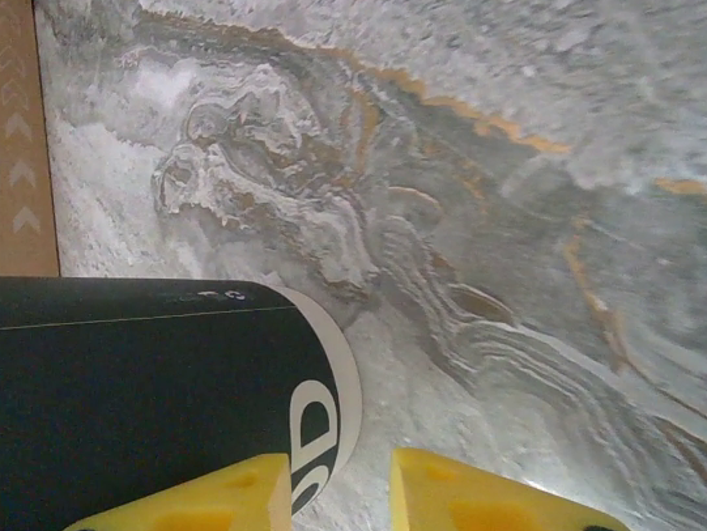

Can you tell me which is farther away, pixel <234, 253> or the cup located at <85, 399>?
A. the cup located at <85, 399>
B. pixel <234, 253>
B
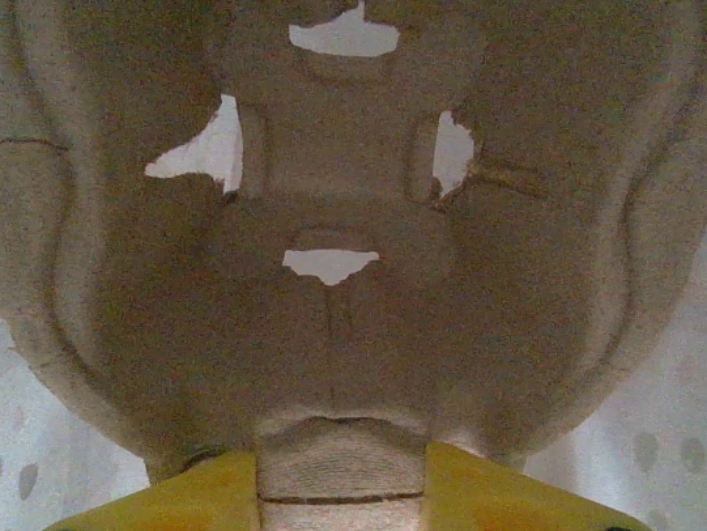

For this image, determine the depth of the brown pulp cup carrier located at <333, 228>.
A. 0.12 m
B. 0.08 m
A
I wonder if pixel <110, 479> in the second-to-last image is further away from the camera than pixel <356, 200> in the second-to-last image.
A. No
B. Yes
A
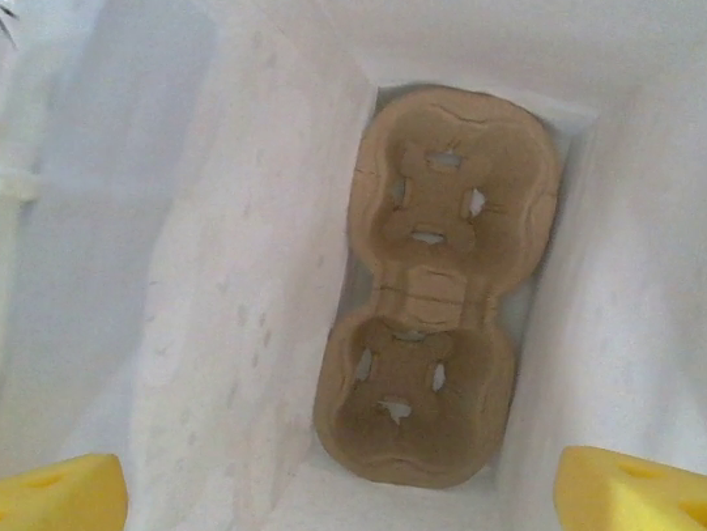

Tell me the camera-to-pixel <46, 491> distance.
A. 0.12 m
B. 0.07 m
B
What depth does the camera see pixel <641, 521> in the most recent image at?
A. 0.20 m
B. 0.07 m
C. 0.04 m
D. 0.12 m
B
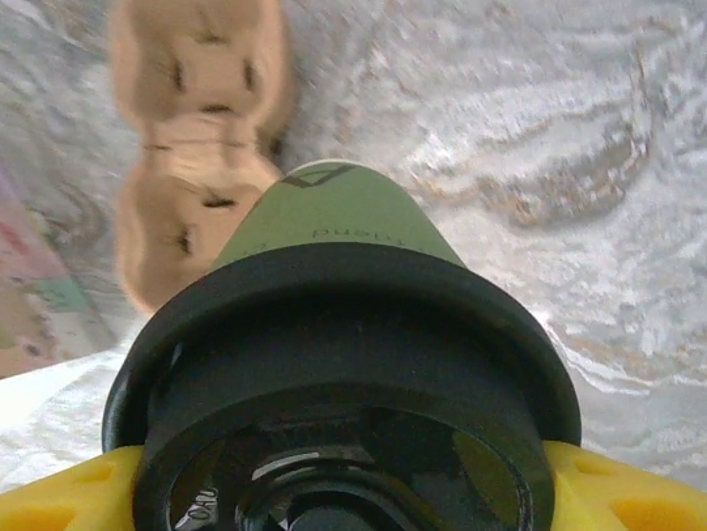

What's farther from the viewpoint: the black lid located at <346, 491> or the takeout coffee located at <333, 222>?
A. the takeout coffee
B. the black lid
A
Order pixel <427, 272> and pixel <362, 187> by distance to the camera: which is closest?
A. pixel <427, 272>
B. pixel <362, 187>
A
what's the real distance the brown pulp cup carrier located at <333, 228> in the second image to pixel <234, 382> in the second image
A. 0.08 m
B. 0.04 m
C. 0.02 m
B
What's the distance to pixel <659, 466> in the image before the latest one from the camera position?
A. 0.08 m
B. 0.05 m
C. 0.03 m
A
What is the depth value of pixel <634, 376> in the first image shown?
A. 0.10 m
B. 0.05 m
A
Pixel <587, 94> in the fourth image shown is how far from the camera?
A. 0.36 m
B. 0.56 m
A
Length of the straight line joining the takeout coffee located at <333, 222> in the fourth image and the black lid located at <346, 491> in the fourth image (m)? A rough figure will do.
0.05 m
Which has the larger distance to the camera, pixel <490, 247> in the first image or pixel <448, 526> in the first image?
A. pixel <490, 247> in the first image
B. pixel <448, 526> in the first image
A
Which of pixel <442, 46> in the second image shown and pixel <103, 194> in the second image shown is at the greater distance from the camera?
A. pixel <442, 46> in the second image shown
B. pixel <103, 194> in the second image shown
A
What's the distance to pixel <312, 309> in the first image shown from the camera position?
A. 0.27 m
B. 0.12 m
B
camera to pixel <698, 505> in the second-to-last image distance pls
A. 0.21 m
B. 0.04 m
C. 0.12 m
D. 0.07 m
D
